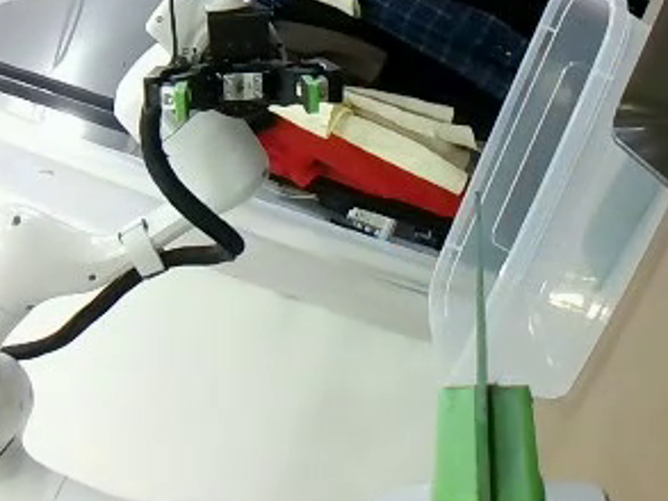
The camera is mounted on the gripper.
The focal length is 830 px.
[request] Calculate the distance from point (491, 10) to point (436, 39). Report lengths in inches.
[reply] 5.2
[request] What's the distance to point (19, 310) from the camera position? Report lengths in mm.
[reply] 807
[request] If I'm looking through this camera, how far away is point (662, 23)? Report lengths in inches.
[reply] 15.8
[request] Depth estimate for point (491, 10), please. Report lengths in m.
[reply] 1.671
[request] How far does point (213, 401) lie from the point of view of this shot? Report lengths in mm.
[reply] 1954
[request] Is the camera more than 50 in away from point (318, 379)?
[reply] Yes.
